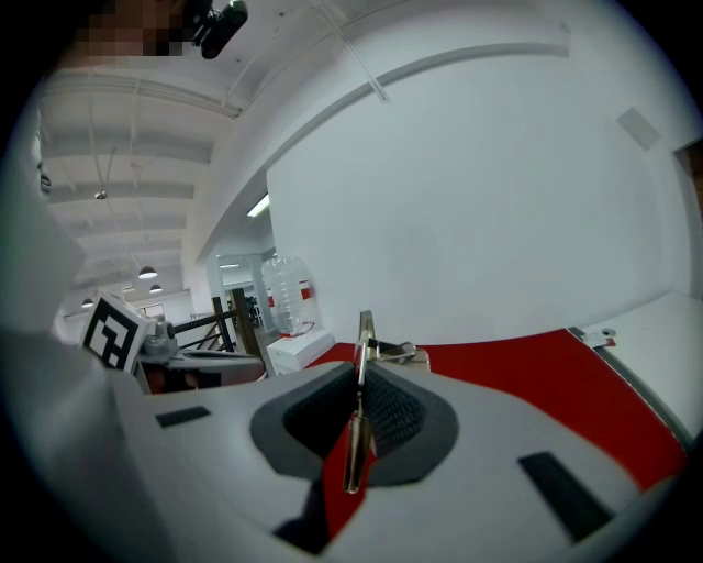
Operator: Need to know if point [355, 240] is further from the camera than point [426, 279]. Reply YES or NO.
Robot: YES
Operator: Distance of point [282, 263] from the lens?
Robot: 85.2 centimeters
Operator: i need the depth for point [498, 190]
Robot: 47.9 centimeters
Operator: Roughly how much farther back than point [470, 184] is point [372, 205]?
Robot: 22.0 centimeters
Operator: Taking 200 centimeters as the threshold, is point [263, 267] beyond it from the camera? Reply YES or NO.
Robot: NO
